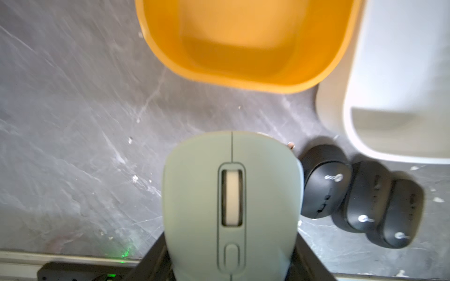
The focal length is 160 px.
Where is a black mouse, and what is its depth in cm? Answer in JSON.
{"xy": [327, 168], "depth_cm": 18.3}
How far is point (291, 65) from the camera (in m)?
0.178
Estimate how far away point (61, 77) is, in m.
0.178
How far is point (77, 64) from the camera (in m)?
0.176
